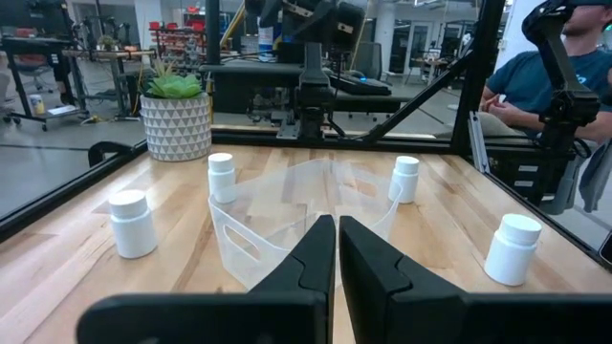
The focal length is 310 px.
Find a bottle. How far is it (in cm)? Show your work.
Pixel: (517, 234)
Edge pixels: (501, 283), (523, 216)
Size in the image = √((523 − 501)² + (283 − 216)²) = 71 px
True size ≈ 7.8 cm
Depth = focal length × true size ÷ size in the image = 310 × 7.8 ÷ 71 = 34.1 cm
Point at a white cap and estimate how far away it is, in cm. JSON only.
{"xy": [128, 201], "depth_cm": 33.8}
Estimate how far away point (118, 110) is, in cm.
372.2
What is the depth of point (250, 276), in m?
0.310
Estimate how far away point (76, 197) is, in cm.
49.5
